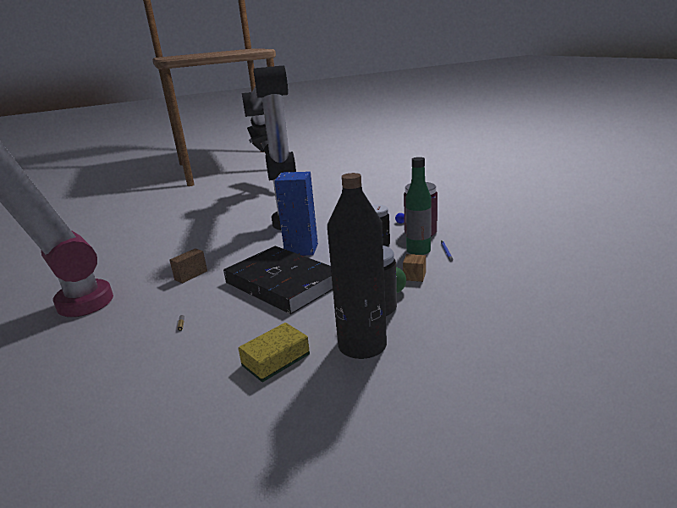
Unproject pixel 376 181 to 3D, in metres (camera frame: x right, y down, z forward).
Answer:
(0.137, -0.264, 1.733)

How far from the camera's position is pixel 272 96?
1197 millimetres

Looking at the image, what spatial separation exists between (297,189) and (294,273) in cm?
21.7

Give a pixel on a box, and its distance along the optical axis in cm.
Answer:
(297, 212), 116.1 cm

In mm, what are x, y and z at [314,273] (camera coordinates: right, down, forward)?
(-53, 42, 1043)

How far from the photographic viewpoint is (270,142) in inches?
50.12

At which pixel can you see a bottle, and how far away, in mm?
[357,272], 745 mm

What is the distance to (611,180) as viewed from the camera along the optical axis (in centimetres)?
154.7

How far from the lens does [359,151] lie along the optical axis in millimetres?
2175

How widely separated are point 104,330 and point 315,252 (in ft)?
1.682

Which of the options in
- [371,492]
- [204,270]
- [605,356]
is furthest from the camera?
[204,270]

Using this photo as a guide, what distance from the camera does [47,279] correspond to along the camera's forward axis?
1196 millimetres

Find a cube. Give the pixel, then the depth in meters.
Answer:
(415, 267), 1.032 meters

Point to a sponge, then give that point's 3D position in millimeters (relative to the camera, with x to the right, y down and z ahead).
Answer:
[273,351], at (-107, 162, 789)

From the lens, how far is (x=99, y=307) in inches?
40.69

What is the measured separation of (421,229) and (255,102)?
2.041 ft

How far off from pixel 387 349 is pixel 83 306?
65.4 cm

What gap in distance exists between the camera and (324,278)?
1018 millimetres

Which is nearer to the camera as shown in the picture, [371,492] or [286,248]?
[371,492]

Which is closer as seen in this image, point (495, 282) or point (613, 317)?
point (613, 317)

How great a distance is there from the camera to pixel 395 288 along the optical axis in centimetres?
92.2
